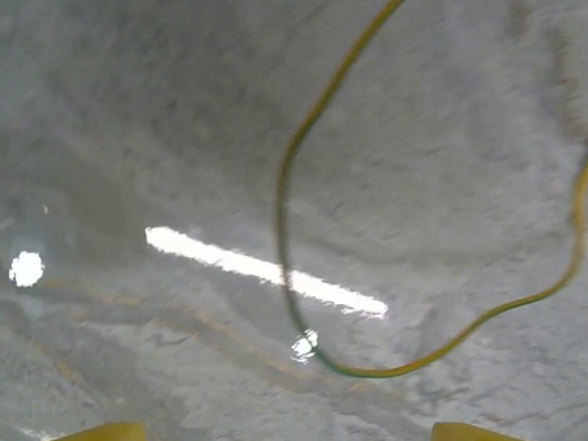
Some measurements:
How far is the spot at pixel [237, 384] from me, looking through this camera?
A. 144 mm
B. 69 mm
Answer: A
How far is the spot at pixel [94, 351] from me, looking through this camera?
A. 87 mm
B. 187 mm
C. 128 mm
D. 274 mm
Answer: C
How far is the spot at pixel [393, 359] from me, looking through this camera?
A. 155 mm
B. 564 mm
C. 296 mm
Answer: A
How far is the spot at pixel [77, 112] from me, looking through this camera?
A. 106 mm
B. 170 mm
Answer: A
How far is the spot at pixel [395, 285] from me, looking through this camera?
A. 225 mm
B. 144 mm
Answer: B
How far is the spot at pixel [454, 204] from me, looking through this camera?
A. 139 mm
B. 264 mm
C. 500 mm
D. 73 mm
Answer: A
